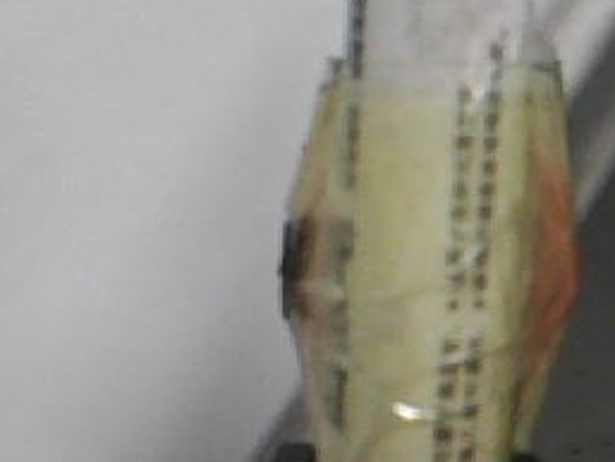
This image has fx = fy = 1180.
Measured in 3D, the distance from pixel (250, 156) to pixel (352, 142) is 14.4 cm.
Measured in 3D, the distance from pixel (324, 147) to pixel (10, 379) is 13.8 cm.
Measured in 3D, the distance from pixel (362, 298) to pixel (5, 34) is 13.1 cm.
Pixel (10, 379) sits 22.2 cm from the camera.
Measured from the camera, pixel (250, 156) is 24.1 cm away.
